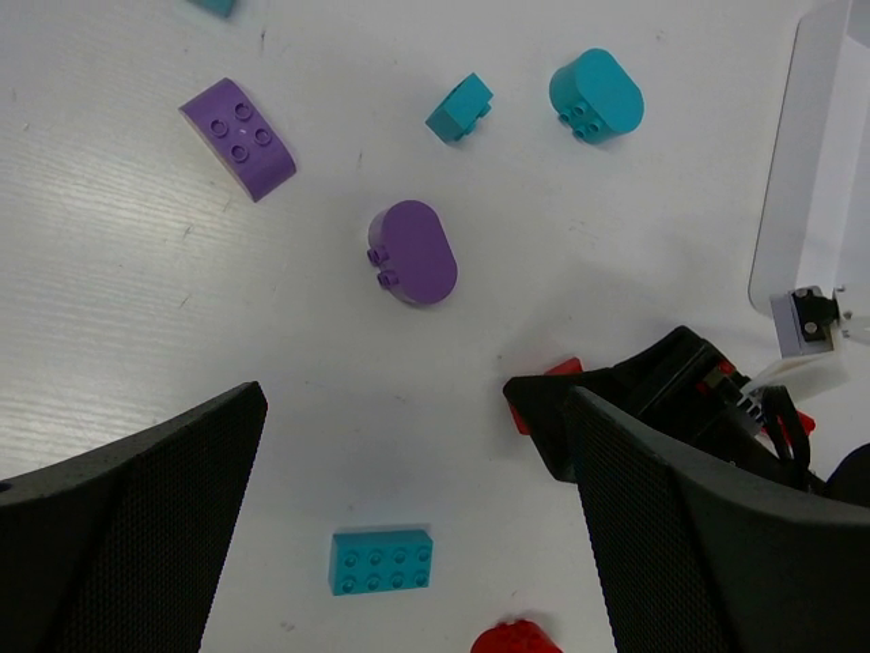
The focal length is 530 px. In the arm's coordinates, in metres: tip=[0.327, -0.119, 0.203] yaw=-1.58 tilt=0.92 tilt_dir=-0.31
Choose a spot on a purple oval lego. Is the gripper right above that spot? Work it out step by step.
Purple oval lego: at (415, 259)
Spot straight below the gripper: (311, 351)
Gap right in the picture ≈ 0.054 m
Gap up in the picture ≈ 0.056 m
Picture right, in the arm's axes = (cos(yaw), sin(yaw)) = (cos(-1.58), sin(-1.58)) = (-0.009, -1.000)
Picture up, in the arm's axes = (-sin(yaw), cos(yaw)) = (1.000, -0.009)
Move = gap right × picture right + gap up × picture up = 0.054 × (-0.009, -1.000) + 0.056 × (1.000, -0.009) = (0.056, -0.055) m
New position = tip + move = (0.327, -0.119) + (0.056, -0.055) = (0.383, -0.174) m
Length of the move = √(0.056² + (-0.055)²) = 0.078 m
Lined up (within 0.02 m)? 0.078 ≥ 0.02, so no
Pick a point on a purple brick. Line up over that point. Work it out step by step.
Purple brick: at (222, 112)
Spot straight below the gripper: (311, 351)
Gap right in the picture ≈ -0.052 m
Gap up in the picture ≈ 0.130 m
Picture right, in the arm's axes = (cos(yaw), sin(yaw)) = (cos(-1.58), sin(-1.58)) = (-0.009, -1.000)
Picture up, in the arm's axes = (-sin(yaw), cos(yaw)) = (1.000, -0.009)
Move = gap right × picture right + gap up × picture up = -0.052 × (-0.009, -1.000) + 0.130 × (1.000, -0.009) = (0.130, 0.051) m
New position = tip + move = (0.327, -0.119) + (0.130, 0.051) = (0.457, -0.068) m
Length of the move = √(0.130² + 0.051²) = 0.140 m
Lined up before moving (within 0.02 m)? 0.140 ≥ 0.02, so no
